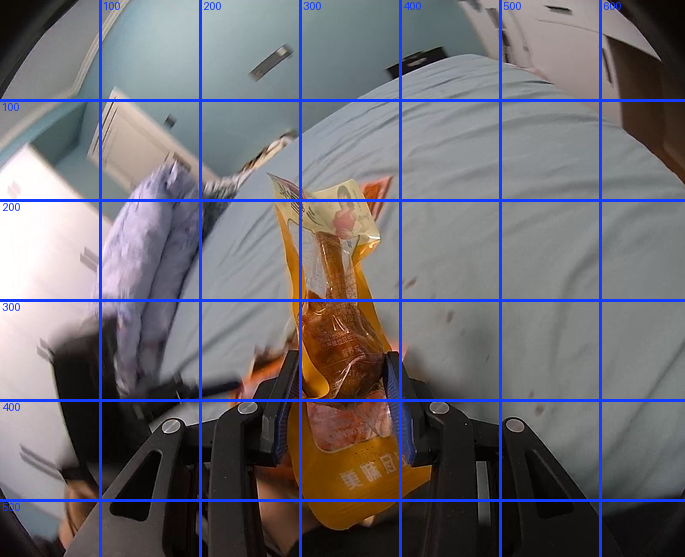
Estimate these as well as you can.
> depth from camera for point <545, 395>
Roughly 13.6 cm from the viewpoint.
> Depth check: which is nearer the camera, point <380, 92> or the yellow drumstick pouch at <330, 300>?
That's the yellow drumstick pouch at <330, 300>.
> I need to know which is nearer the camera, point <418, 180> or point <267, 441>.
Closer: point <267, 441>
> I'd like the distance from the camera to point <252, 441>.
Point <252, 441> sits about 6.7 cm away.
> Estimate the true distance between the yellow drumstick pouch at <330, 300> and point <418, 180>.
Close to 30.0 cm.
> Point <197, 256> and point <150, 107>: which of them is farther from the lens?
Point <150, 107> is further away.
